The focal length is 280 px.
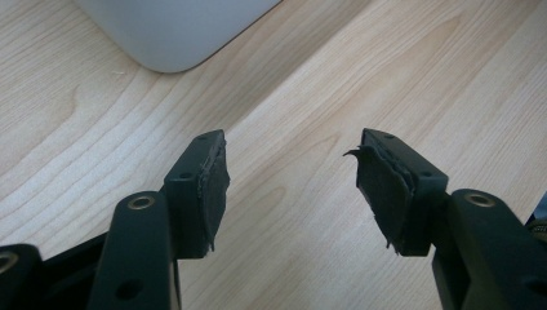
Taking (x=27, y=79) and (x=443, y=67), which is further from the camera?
(x=443, y=67)

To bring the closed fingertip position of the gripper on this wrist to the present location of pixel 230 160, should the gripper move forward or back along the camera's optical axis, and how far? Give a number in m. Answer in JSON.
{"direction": "forward", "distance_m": 0.057}

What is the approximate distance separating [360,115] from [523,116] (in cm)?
12.1

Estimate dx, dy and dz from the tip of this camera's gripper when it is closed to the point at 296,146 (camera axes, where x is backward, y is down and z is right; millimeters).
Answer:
(-63, -7, 4)

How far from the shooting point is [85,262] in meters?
0.068

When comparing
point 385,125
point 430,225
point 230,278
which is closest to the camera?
point 430,225

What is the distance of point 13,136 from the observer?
0.160 metres

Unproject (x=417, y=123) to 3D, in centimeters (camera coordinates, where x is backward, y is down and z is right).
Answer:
(-18.8, -2.1, 9.7)

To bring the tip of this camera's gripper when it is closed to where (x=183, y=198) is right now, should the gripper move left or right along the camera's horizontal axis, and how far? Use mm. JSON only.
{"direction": "left", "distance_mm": 34}

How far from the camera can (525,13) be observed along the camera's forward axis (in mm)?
222

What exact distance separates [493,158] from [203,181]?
0.655 ft

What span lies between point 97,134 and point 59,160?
2.4cm

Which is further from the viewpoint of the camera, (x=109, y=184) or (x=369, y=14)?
(x=369, y=14)

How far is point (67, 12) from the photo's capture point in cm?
18.1

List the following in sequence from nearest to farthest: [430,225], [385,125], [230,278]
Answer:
[430,225] → [230,278] → [385,125]

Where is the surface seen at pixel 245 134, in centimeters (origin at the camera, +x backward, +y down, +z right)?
(-17.3, -1.3, -1.7)

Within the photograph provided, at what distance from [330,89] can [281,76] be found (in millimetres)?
34

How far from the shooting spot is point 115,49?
0.586ft

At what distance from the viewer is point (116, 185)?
0.159m

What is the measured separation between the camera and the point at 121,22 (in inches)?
5.18

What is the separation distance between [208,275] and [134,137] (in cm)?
9.1

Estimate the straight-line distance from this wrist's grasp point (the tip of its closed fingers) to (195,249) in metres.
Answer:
0.051

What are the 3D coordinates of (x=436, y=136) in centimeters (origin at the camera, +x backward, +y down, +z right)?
(-18.7, -1.3, 10.9)

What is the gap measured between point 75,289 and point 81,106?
140 mm

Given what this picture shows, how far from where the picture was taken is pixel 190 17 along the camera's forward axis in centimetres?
13.7

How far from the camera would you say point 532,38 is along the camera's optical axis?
8.51 inches

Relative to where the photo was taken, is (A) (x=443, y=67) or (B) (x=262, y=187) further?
(A) (x=443, y=67)
